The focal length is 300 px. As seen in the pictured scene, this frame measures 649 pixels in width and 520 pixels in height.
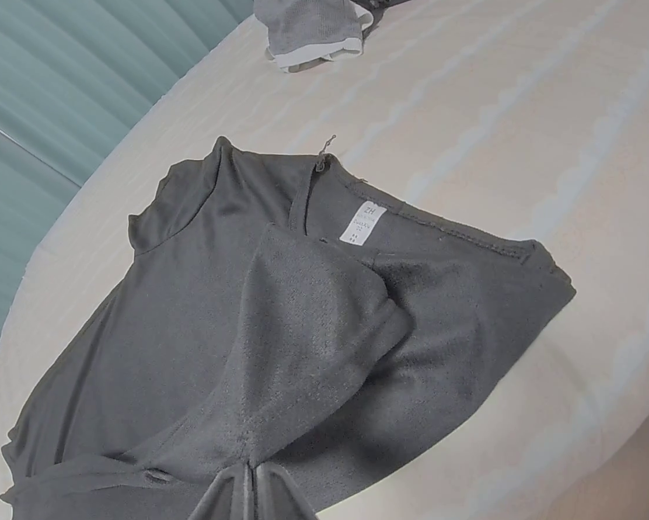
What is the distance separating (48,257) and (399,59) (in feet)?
3.553

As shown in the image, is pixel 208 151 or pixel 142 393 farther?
pixel 208 151

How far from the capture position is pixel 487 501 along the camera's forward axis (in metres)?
0.104

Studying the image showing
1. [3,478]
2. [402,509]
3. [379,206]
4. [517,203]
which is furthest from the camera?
[3,478]

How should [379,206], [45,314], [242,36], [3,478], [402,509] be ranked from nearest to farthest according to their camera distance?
[402,509]
[379,206]
[3,478]
[45,314]
[242,36]

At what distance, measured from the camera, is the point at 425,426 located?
121mm

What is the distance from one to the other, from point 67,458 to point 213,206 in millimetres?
316

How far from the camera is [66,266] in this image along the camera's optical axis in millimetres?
547

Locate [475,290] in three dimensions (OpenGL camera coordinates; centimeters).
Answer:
(7.2, -1.2, -14.1)

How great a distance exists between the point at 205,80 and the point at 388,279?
836mm

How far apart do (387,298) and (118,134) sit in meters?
1.695

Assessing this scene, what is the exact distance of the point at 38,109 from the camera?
0.995 m

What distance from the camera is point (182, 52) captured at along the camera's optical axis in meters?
1.252

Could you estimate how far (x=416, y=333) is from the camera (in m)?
0.140

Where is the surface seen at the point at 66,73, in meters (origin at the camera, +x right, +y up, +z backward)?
(-1.120, 0.952, -1.000)

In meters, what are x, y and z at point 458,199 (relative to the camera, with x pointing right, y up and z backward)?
(0.082, 0.037, -0.186)

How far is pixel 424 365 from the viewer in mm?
132

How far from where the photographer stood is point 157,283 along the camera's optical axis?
27.9cm

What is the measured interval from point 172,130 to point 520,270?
69.6cm

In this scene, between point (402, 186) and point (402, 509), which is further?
point (402, 186)

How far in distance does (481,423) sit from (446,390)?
0.023 metres

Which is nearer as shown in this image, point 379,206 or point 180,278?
point 379,206

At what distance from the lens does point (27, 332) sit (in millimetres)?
494
